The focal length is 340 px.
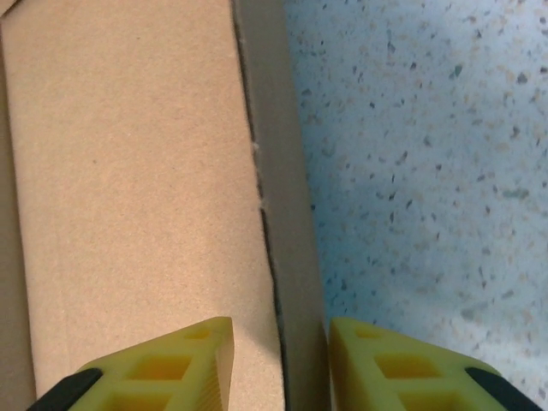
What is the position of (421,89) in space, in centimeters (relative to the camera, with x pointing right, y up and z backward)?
(5.3, 4.3, -12.0)

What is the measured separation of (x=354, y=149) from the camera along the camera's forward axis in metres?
0.13

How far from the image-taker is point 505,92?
11.2 centimetres

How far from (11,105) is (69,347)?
0.433 ft

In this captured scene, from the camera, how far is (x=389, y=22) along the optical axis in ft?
0.40

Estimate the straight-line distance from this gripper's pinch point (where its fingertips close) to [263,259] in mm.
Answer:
38

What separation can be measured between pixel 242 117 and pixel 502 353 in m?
0.12

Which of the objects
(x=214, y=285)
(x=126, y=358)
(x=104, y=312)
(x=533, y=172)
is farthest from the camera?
(x=104, y=312)

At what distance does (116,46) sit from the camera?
0.15 m

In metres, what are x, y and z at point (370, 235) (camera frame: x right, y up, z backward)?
(0.035, -0.010, -0.125)

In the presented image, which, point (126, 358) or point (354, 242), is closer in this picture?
point (126, 358)

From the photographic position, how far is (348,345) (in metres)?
0.07

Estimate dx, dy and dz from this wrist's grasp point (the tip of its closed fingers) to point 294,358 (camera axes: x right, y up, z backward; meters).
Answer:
(0.003, -0.001, 0.013)

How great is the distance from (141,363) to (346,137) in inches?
3.92

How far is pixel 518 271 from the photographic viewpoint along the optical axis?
0.365 ft

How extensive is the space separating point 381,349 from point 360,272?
0.06 meters

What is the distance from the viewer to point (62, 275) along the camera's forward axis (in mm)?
170

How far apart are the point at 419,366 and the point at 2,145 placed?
0.718 ft

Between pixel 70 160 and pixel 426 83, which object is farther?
pixel 70 160

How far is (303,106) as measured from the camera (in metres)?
0.13

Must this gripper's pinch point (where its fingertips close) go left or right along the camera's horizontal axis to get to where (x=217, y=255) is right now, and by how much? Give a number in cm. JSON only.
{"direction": "left", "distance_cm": 2.4}

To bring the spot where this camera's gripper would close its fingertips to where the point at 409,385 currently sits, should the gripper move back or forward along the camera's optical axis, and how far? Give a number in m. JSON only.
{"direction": "back", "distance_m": 0.034}

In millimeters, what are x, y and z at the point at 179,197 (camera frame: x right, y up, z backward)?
(-40, 5, -140)

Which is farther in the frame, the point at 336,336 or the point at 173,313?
the point at 173,313

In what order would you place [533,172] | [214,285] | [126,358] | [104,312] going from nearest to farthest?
1. [126,358]
2. [533,172]
3. [214,285]
4. [104,312]

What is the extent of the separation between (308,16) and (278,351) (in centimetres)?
13.0

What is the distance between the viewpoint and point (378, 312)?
0.406 feet
